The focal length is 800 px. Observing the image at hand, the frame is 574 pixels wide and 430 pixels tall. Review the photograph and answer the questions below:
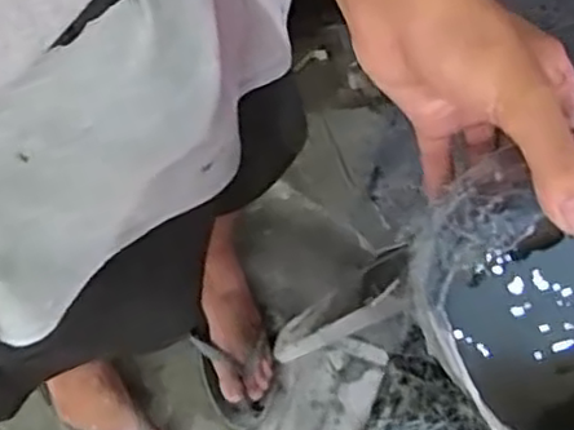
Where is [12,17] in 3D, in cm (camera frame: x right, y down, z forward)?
(-11.1, -8.0, 31.0)

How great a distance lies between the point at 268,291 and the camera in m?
1.31

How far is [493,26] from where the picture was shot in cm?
34.4

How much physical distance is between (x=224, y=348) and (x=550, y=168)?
887mm

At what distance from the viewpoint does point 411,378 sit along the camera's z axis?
0.44 metres

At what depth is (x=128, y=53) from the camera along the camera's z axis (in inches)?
15.01

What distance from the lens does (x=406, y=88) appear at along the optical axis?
39.2 cm

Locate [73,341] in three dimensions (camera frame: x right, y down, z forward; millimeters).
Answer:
(-202, 116, 752)

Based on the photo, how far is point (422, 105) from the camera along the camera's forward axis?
1.322 feet

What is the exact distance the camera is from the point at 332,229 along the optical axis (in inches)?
53.35

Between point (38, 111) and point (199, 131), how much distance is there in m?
0.11

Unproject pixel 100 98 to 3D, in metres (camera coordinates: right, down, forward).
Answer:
(-0.094, -0.058, 0.390)

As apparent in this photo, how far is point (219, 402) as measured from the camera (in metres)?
1.19

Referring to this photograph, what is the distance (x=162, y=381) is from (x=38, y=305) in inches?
29.81

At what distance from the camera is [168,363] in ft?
4.12

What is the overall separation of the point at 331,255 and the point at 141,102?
94.2 cm
